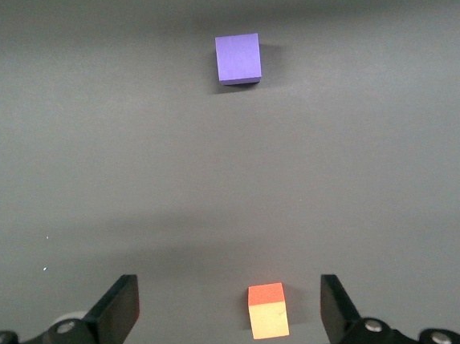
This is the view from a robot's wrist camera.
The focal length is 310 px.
more distant of the orange block at (x=267, y=306) / the purple block at (x=238, y=62): orange block
the orange block at (x=267, y=306) measured width (centimeters): 5.9
spatial distance the orange block at (x=267, y=306) to the purple block at (x=238, y=62) (centimeters): 38.9
